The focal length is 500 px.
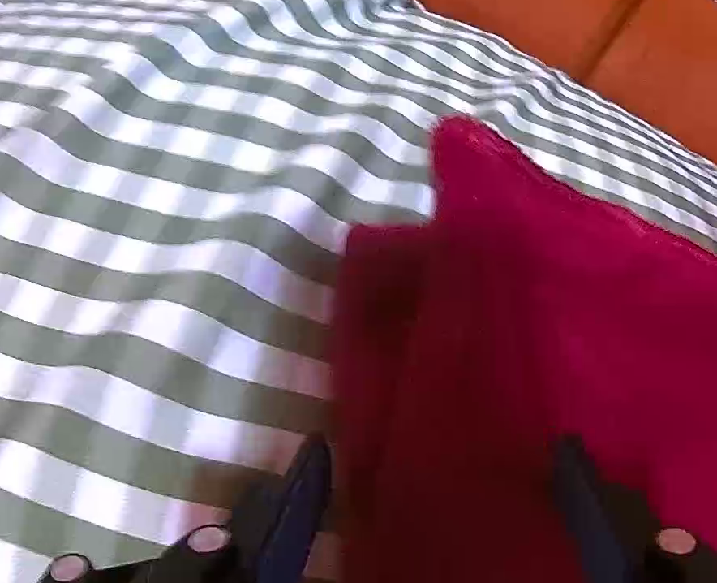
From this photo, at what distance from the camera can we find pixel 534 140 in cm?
24.3

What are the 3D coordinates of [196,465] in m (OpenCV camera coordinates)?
(-0.045, 0.046, 0.124)

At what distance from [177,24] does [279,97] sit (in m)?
0.078

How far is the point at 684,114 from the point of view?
1.222 ft

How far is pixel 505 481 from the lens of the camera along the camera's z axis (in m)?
0.114

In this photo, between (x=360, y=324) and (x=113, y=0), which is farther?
(x=113, y=0)

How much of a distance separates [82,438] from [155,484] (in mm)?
24

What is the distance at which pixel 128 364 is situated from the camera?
133 millimetres

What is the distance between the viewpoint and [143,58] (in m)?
0.192

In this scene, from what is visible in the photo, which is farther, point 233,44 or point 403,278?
point 233,44

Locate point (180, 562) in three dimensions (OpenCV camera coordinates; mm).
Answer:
(-30, 41, 67)

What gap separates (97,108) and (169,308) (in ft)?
0.327

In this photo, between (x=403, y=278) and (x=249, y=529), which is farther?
(x=403, y=278)

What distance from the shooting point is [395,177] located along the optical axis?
0.652 ft

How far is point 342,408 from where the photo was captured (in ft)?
0.462

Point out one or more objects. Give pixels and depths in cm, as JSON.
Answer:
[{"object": "checked cloth", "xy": [33, 265], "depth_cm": 14.6}]

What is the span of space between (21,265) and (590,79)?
42.9 centimetres

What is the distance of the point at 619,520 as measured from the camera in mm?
71
